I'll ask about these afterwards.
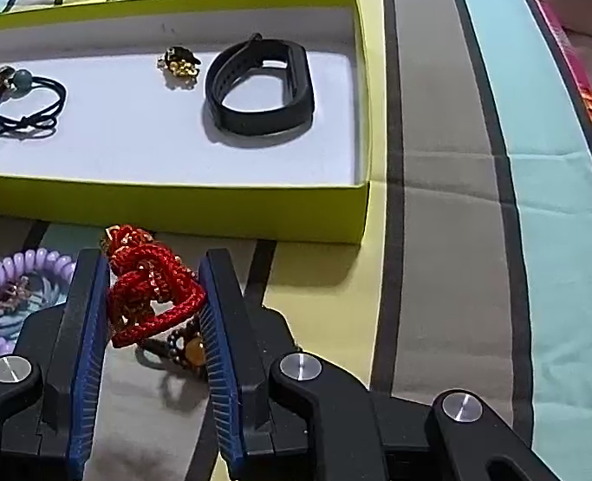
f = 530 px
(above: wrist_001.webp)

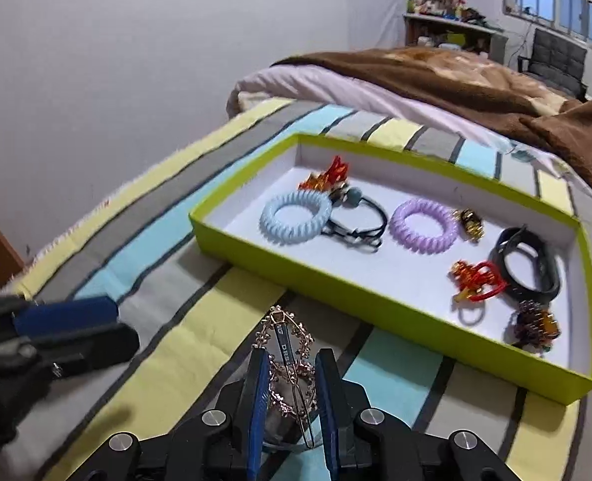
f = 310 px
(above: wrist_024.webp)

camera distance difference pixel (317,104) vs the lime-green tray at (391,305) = 11.7 inches
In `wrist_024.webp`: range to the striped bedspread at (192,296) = 7.6 inches
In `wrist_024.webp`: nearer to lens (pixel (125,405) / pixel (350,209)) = pixel (125,405)
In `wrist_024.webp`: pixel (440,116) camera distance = 19.2 inches
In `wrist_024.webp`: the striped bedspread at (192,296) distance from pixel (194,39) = 51.7 inches
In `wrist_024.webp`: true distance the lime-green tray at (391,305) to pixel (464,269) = 2.8 inches
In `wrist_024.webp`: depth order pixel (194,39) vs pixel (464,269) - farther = pixel (194,39)
